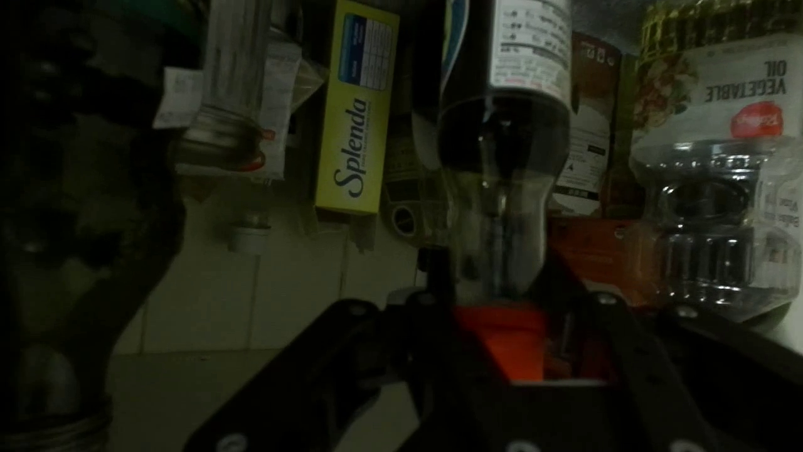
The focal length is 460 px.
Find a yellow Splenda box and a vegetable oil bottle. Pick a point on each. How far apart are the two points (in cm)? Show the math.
Yellow Splenda box: at (357, 112), depth ≈ 32.1 cm
Vegetable oil bottle: at (714, 206), depth ≈ 25.5 cm
Gap across the image ≈ 21.5 cm
Depth gap = 32.1 − 25.5 = 6.6 cm
Total distance = √(gap across the image² + depth gap²) = √(21.5² + 6.6²) = 22.5 cm
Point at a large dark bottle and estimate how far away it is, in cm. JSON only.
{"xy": [69, 206], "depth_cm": 10.9}
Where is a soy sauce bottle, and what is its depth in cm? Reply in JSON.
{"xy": [502, 138], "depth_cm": 14.3}
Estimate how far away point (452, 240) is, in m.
0.15
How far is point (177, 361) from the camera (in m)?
0.36
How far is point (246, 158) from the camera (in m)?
0.20
